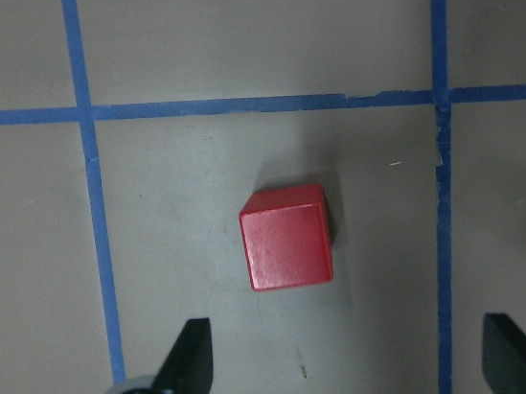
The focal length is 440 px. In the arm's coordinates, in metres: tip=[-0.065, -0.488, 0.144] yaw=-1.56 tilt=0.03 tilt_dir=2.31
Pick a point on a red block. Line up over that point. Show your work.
Red block: pixel (284, 221)
Spot straight below the gripper: (334, 219)
Gap right in the image ≈ -0.029 m
Gap up in the image ≈ 0.013 m
Image right, in the arm's axes = (cos(yaw), sin(yaw)) = (cos(-1.56), sin(-1.56)) = (0.011, -1.000)
Image up, in the arm's axes = (-sin(yaw), cos(yaw)) = (1.000, 0.011)
Move = gap right * image right + gap up * image up = -0.029 * (0.011, -1.000) + 0.013 * (1.000, 0.011) = (0.013, 0.029) m
Target = tip + move = (-0.065, -0.488) + (0.013, 0.029) = (-0.052, -0.459) m
Distance to move = sqrt(0.013^2 + 0.029^2) = 0.032 m
Lined up before the move (within 0.02 m)? 0.032 >= 0.02, so no
